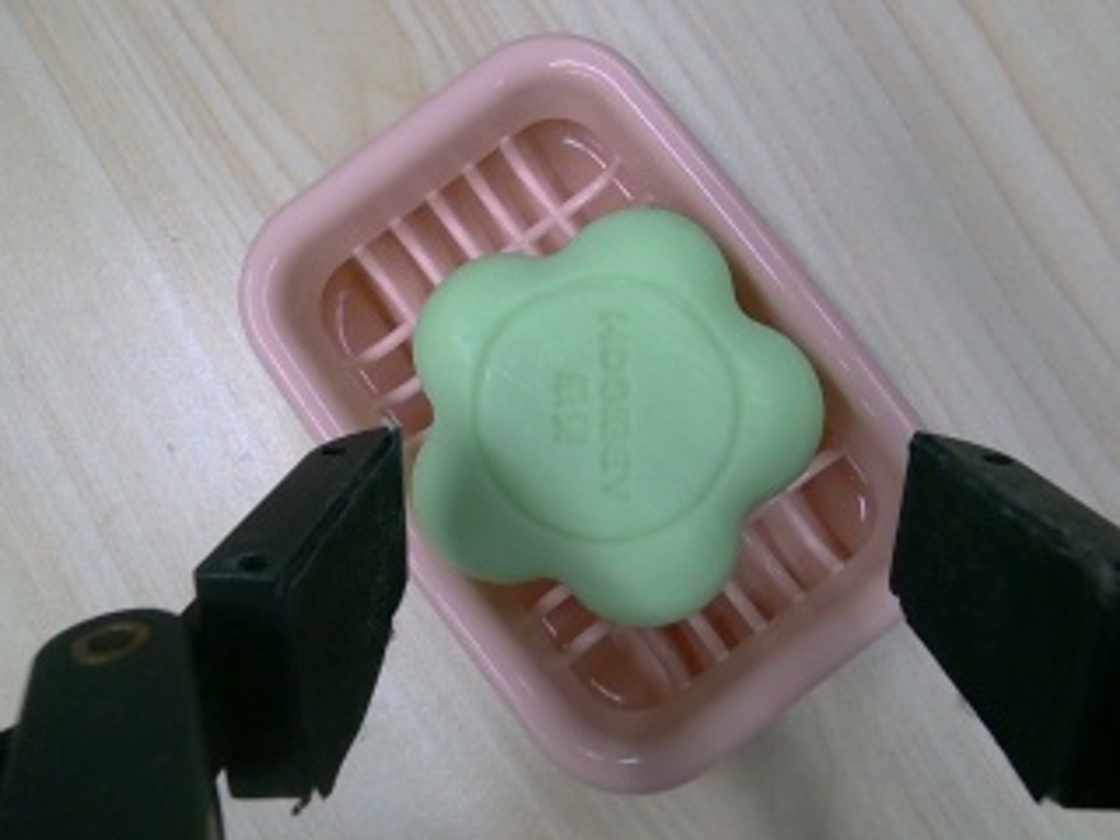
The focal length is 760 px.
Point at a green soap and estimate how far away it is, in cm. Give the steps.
Position in the image: (631, 404)
Edge pixels: (484, 577), (712, 245)
Apparent size = sqrt((712 - 484)**2 + (577 - 245)**2) = 403 px
True size ~ 6.2 cm
Depth = focal length * true size / apparent size = 760 * 6.2 / 403 = 11.7 cm
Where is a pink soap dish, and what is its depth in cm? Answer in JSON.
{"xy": [547, 145], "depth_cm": 15.8}
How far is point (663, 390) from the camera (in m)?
0.111
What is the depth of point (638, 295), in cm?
11.3
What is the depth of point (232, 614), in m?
0.063
